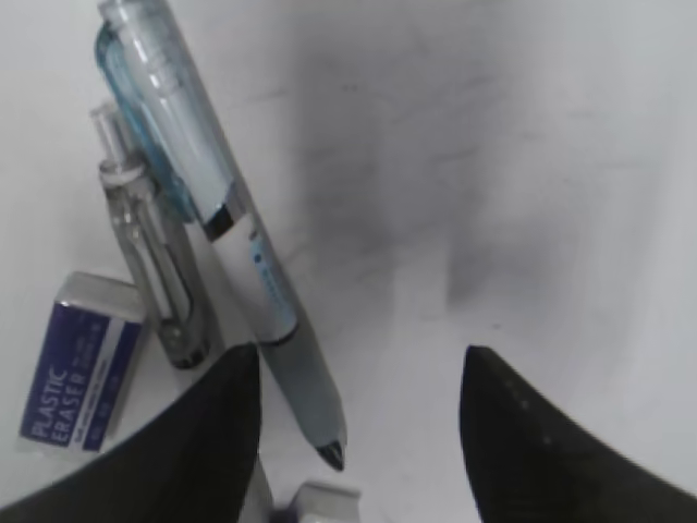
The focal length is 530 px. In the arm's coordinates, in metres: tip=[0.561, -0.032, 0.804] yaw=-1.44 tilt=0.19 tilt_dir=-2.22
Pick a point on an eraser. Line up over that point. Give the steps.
Eraser: at (81, 375)
Spot straight below the gripper: (342, 301)
Gap right in the picture: about -0.069 m
Gap up in the picture: about -0.010 m
Picture right, in the arm's axes = (cos(yaw), sin(yaw)) = (cos(-1.44), sin(-1.44)) = (0.130, -0.991)
Picture up, in the arm's axes = (-sin(yaw), cos(yaw)) = (0.991, 0.130)
Move = gap right * picture right + gap up * picture up = -0.069 * (0.130, -0.991) + (-0.010) * (0.991, 0.130) = (-0.019, 0.067) m
New position = tip + move = (0.561, -0.032) + (-0.019, 0.067) = (0.542, 0.035) m
Distance to move = sqrt((-0.019)^2 + 0.067^2) = 0.070 m
Lined up before moving (within 0.02 m)? 0.070 >= 0.02, so no
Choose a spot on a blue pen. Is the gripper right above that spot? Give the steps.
Blue pen: at (222, 233)
Spot straight below the gripper: (342, 301)
Gap right in the picture: about -0.030 m
Gap up in the picture: about 0.027 m
Picture right, in the arm's axes = (cos(yaw), sin(yaw)) = (cos(-1.44), sin(-1.44)) = (0.130, -0.991)
Picture up, in the arm's axes = (-sin(yaw), cos(yaw)) = (0.991, 0.130)
Move = gap right * picture right + gap up * picture up = -0.030 * (0.130, -0.991) + 0.027 * (0.991, 0.130) = (0.023, 0.033) m
New position = tip + move = (0.561, -0.032) + (0.023, 0.033) = (0.584, 0.001) m
Distance to move = sqrt(0.023^2 + 0.033^2) = 0.040 m
Lined up (within 0.02 m)? 0.040 >= 0.02, so no
